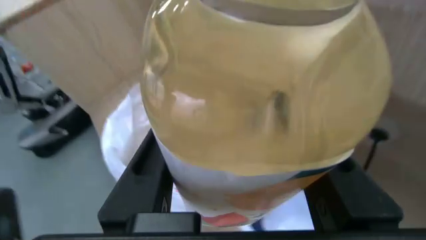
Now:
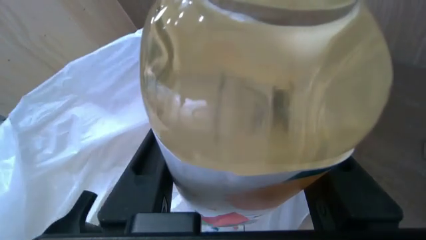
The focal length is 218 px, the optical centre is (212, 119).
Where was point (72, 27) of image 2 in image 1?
[127, 40]
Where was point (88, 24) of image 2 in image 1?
[138, 38]
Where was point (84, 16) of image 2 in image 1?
[137, 33]
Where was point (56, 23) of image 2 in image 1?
[117, 37]
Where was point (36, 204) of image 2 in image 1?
[129, 153]
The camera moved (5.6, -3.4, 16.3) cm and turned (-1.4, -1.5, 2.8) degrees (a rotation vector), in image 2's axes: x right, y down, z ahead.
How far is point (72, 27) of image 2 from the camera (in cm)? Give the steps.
Match in image 1: (127, 40)
Lens distortion: small
Corrected for the turn = (127, 40) rotated by (1.4, 1.5, -2.8) degrees = (129, 39)
Disparity in x = 129 - 72 = 57 px
Pixels from centre = 129 - 212 = -83 px
Depth = (focal length · move right - pixels from centre · move ahead) / disparity = (218 · 5.6 - (-83) · 16.3) / 57 = (1220.8 - (-1352.9)) / 57 = 2573.7 / 57 = 45.2 cm
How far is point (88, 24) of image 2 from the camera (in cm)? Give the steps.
Match in image 1: (138, 38)
Lens distortion: small
Corrected for the turn = (138, 38) rotated by (1.4, 1.5, -2.8) degrees = (140, 36)
Disparity in x = 140 - 88 = 52 px
Pixels from centre = 140 - 212 = -72 px
Depth = (focal length · move right - pixels from centre · move ahead) / disparity = (218 · 5.6 - (-72) · 16.3) / 52 = (1220.8 - (-1173.6)) / 52 = 2394.4 / 52 = 46.0 cm
